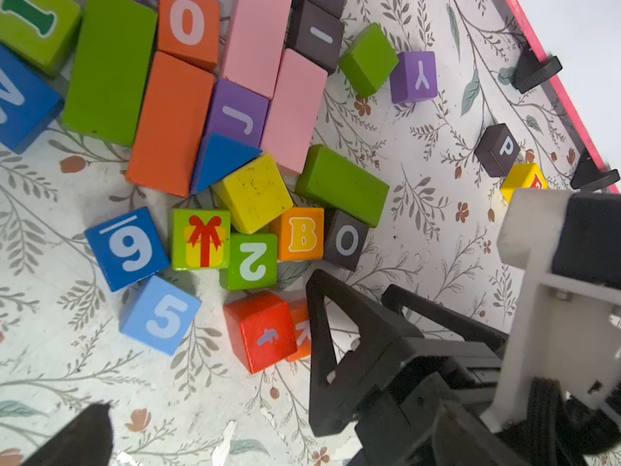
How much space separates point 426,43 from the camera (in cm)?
26.5

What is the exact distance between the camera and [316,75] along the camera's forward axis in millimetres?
199

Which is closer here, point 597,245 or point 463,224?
point 597,245

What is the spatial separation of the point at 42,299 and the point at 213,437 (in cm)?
11.9

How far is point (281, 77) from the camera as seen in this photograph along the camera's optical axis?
188 mm

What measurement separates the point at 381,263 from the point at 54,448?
0.709 feet

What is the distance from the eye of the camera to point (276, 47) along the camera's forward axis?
0.605ft

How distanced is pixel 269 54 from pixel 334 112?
5.9 cm

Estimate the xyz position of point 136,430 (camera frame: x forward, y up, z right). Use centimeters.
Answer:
(17.5, -9.9, -9.3)

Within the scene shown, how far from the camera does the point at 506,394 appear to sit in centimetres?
12.2

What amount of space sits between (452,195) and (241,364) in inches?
8.23

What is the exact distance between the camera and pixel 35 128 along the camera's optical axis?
13.3 centimetres

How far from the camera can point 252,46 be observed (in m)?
0.18

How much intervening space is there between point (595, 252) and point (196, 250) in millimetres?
153

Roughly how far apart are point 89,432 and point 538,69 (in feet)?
1.24

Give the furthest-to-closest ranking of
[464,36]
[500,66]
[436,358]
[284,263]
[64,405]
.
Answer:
[500,66], [464,36], [284,263], [64,405], [436,358]

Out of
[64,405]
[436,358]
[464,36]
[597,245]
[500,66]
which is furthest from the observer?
[500,66]

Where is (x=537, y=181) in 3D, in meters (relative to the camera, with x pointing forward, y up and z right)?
(0.317, 0.043, 0.197)

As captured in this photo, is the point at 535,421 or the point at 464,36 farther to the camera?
the point at 464,36

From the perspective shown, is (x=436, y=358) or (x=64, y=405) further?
(x=64, y=405)

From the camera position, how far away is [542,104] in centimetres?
34.9

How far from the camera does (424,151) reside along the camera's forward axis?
0.27 metres

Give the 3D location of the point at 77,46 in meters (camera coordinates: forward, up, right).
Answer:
(0.135, 0.075, -0.099)
